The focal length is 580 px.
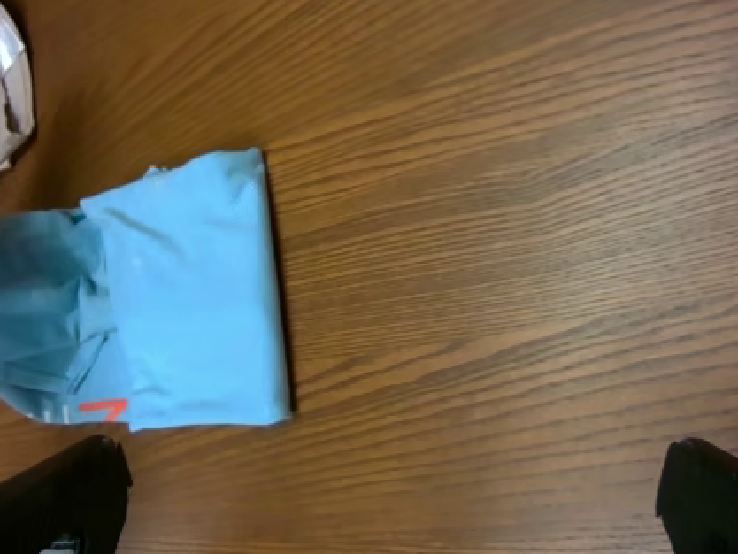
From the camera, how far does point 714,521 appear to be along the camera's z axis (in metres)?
0.080

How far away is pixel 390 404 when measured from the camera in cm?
37.3

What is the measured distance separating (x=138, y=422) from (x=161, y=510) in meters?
0.075

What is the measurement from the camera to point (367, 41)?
0.387 metres

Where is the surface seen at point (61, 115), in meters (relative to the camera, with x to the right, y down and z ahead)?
(-0.297, -0.156, 0.559)

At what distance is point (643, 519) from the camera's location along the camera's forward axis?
0.296 meters

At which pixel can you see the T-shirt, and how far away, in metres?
(186,296), 0.435 metres

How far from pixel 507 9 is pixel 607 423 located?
247 millimetres

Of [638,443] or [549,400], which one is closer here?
[638,443]

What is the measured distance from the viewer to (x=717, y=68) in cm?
28.1

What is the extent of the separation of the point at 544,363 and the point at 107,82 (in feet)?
1.494

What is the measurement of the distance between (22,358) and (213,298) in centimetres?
18.1

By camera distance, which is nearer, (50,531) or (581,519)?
(50,531)

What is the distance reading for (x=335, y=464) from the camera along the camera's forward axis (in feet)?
1.290

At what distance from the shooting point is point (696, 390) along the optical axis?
0.933 feet

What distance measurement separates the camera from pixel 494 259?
0.339 meters

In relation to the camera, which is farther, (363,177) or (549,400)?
(363,177)

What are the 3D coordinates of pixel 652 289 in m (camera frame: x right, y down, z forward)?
(0.149, 0.007, 0.296)
